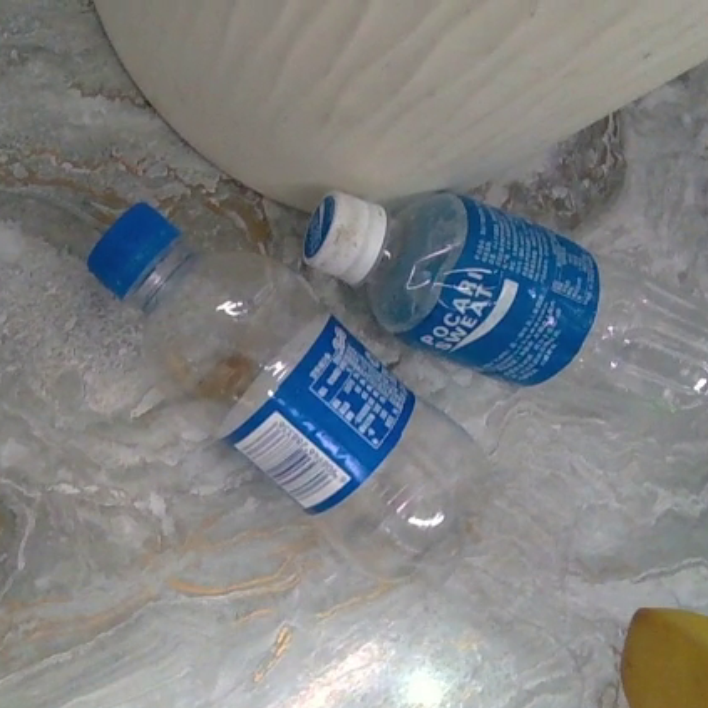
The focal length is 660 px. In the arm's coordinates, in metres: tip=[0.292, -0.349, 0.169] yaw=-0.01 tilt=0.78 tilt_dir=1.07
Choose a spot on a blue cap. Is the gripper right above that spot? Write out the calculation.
Blue cap: at (139, 235)
Where the gripper would land: (110, 592)
Error right in the image ≈ -0.005 m, after correcting for the viewing angle (in raw pixels, the point is right of the landing spot)
Error up in the image ≈ 0.112 m
Image right, in the arm's axes = (cos(yaw), sin(yaw)) = (cos(-0.01), sin(-0.01)) = (1.000, -0.010)
Image up, in the arm's axes = (-sin(yaw), cos(yaw)) = (0.010, 1.000)
Move = error right * image right + error up * image up = -0.005 * (1.000, -0.010) + 0.112 * (0.010, 1.000) = (-0.004, 0.112) m
New position = tip + move = (0.292, -0.349) + (-0.004, 0.112) = (0.288, -0.237) m
Length of the move = sqrt((-0.004)^2 + 0.112^2) = 0.112 m
Lined up (within 0.02 m)? 0.112 >= 0.02, so no
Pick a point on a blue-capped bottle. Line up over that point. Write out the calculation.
Blue-capped bottle: at (389, 476)
Where the gripper would land: (110, 592)
Error right in the image ≈ 0.081 m
Error up in the image ≈ 0.039 m
Image right, in the arm's axes = (cos(yaw), sin(yaw)) = (cos(-0.01), sin(-0.01)) = (1.000, -0.010)
Image up, in the arm's axes = (-sin(yaw), cos(yaw)) = (0.010, 1.000)
Move = error right * image right + error up * image up = 0.081 * (1.000, -0.010) + 0.039 * (0.010, 1.000) = (0.081, 0.038) m
New position = tip + move = (0.292, -0.349) + (0.081, 0.038) = (0.373, -0.311) m
Length of the move = sqrt(0.081^2 + 0.038^2) = 0.089 m
Lined up to begin with (within 0.02 m)? 0.089 >= 0.02, so no
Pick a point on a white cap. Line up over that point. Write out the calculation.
White cap: at (348, 226)
Where the gripper would land: (110, 592)
Error right in the image ≈ 0.068 m
Error up in the image ≈ 0.128 m
Image right, in the arm's axes = (cos(yaw), sin(yaw)) = (cos(-0.01), sin(-0.01)) = (1.000, -0.010)
Image up, in the arm's axes = (-sin(yaw), cos(yaw)) = (0.010, 1.000)
Move = error right * image right + error up * image up = 0.068 * (1.000, -0.010) + 0.128 * (0.010, 1.000) = (0.069, 0.127) m
New position = tip + move = (0.292, -0.349) + (0.069, 0.127) = (0.361, -0.222) m
Length of the move = sqrt(0.069^2 + 0.127^2) = 0.145 m
Lined up to begin with (within 0.02 m)? 0.145 >= 0.02, so no
